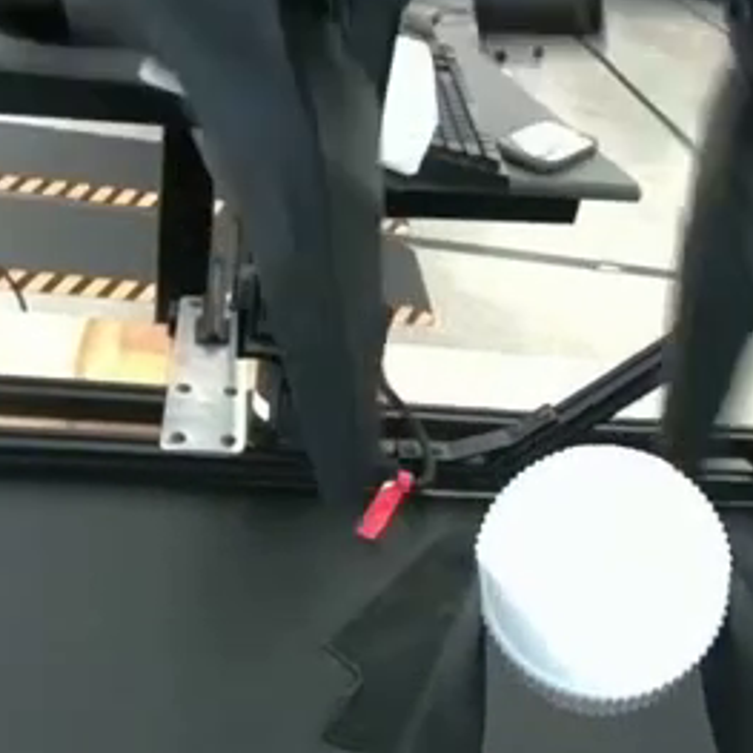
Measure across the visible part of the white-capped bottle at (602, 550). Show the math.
Physical size ≈ 2.7 cm
Opposite edges: (589, 448), (623, 703)
Size in the image = √((623 - 589)² + (703 - 448)²) = 257 px
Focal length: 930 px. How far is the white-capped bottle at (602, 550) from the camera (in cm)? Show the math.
Distance from the camera = focal length · physical size / size in the image = 930 · 2.7 / 257 = 9.8 cm
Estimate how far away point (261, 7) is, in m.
0.114
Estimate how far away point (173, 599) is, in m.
0.496
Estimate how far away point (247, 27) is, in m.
0.116
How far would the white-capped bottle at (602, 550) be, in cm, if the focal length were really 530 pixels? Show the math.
Distance from the camera = focal length · physical size / size in the image = 530 · 2.7 / 257 = 5.6 cm
